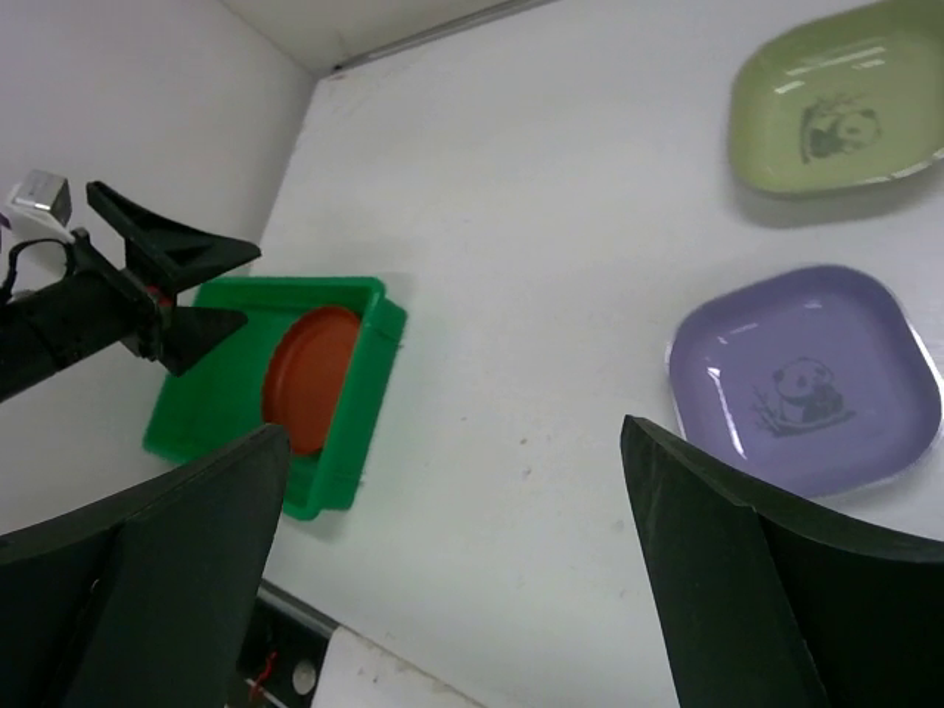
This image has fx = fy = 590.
Query: Along the line the hand is pointing, how far ahead of the fingertips does the lavender plate @ (x=804, y=376) lie? I need it in cm.
Result: 15.5 centimetres
Query: Ignoring left-right and up-down, how far ahead of the fingers along the gripper's pointing direction is the pale green plate @ (x=837, y=103)? I need it in cm.
Result: 33.6 centimetres
Query: For alignment with the lavender plate @ (x=804, y=376), what lateral step should the arm take? I need it in cm.
Result: right: 22.5 centimetres
Query: is the pale green plate @ (x=837, y=103) on the gripper's right side
Result: yep
